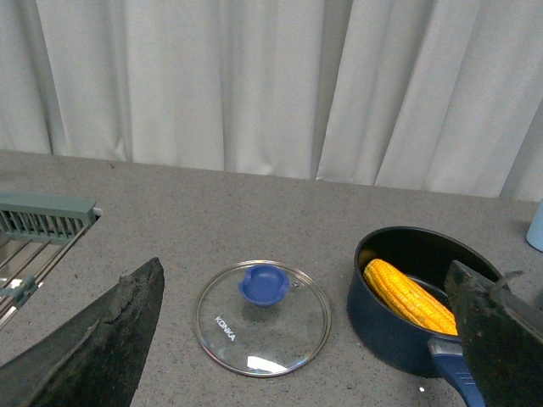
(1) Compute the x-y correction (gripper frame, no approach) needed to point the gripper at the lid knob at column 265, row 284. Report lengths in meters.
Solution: left 0.017 meters / down 0.216 meters
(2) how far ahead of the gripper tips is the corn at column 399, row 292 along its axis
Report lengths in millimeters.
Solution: 208 millimeters
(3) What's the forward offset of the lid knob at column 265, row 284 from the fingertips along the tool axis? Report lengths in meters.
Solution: 0.228 meters
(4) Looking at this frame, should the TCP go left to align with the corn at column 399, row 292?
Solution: no
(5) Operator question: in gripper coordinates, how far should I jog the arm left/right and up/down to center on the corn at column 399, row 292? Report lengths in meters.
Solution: right 0.137 meters / down 0.210 meters
